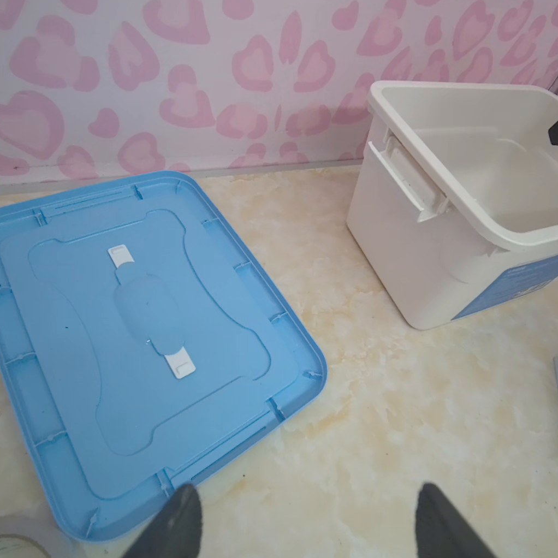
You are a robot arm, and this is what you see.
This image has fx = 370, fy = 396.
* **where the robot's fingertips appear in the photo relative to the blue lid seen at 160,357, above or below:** Below.
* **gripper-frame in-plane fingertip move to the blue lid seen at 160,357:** Left by 13.2 centimetres, down by 11.6 centimetres.
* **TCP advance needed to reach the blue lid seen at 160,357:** 22.4 centimetres.
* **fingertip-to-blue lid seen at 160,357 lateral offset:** Left by 13.2 centimetres.
